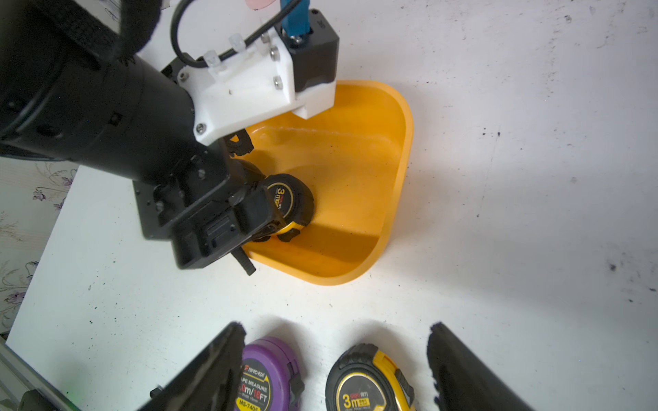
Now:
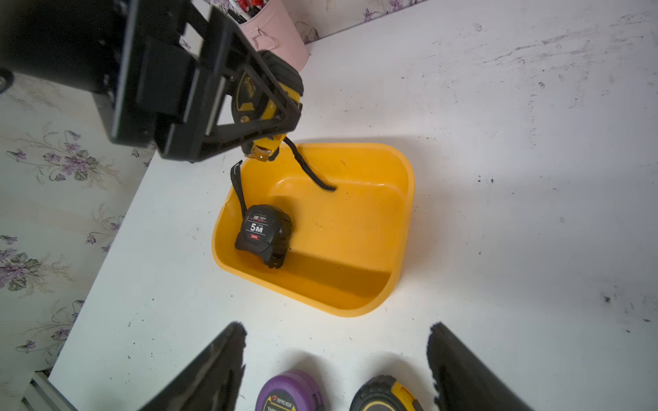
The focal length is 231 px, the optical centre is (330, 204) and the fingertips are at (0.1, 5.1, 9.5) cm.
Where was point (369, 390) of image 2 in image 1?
[349, 361]
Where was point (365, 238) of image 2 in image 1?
[350, 197]
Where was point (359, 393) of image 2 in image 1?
[338, 363]
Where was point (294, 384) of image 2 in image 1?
[267, 353]
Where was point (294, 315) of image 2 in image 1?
[269, 280]
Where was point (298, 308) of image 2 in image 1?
[274, 274]
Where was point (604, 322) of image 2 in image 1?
[606, 291]
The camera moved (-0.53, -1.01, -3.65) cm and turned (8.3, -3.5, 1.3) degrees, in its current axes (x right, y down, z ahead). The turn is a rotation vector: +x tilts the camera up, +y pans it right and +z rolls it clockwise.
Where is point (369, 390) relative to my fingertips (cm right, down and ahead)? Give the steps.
Same point in image 1: (349, 361)
Lens distortion: small
Without the rotation = (349, 361) rotated by (-8.3, 3.5, -1.3) degrees = (371, 417)
Disparity in y = 417 - 390 = 27 px
Pixels from centre = 417 - 204 = 213 px
Depth = (focal length × move down - pixels from centre × move ahead) / disparity = (231 × (-1.01) - 213 × (-3.65)) / 27 = (-233.31 - (-777.45)) / 27 = 544.14 / 27 = 20.2 cm
Right of the camera ≈ 3.4 cm
Down from the camera ≈ 15.3 cm
Offset = (right, down, depth) - fingertips = (3.4, 15.3, 20.2) - (0.1, 5.1, 9.5) = (3.3, 10.2, 10.7) cm
Would closing now pinch that exact spot? no
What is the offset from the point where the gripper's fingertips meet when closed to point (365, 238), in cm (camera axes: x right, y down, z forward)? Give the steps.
Same point in image 1: (350, 197)
Lens distortion: small
Without the rotation = (350, 197) rotated by (-8.3, 3.5, -1.3) degrees = (365, 230)
Disparity in y = 230 - 238 = -8 px, too small to triangulate
Depth ≈ 27.9 cm
Right of the camera ≈ 4.1 cm
Down from the camera ≈ 3.8 cm
Offset = (right, down, depth) - fingertips = (4.1, 3.8, 27.9) - (0.1, 5.1, 9.5) = (4.0, -1.3, 18.4) cm
Would closing now pinch that exact spot? no
